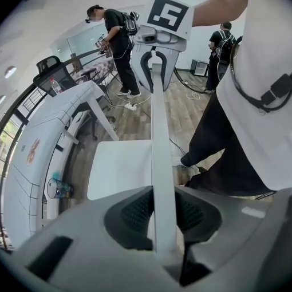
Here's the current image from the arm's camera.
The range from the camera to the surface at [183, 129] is 4 ft.
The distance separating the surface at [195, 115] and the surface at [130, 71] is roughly 5 ft.
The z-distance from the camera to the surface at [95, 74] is 5 ft.
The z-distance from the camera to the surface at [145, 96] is 5 ft.
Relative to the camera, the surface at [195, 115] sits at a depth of 4 ft.
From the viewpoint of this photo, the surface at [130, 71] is 4 ft away.
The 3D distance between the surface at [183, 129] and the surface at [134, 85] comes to 4 ft.
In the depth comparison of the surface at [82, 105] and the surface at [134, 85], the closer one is the surface at [82, 105].
